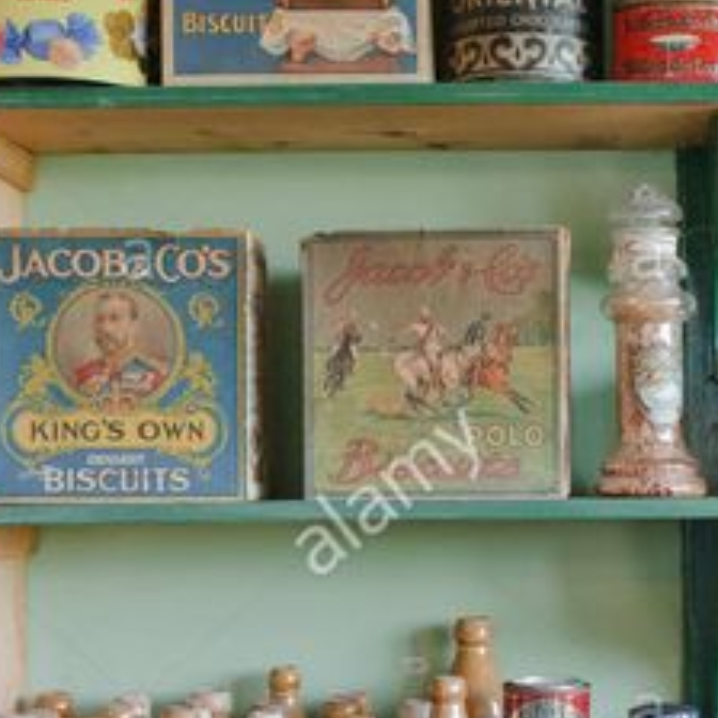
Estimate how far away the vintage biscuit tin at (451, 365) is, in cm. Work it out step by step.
Edges: (435, 230), (435, 499)
Real size: about 27.0 cm
Size in pixels = 499 - 230 = 269 px
Focal length: about 1700 px
Distance from the camera = focal length * real size / size in pixels = 1700 * 27.0 / 269 = 170.6 cm
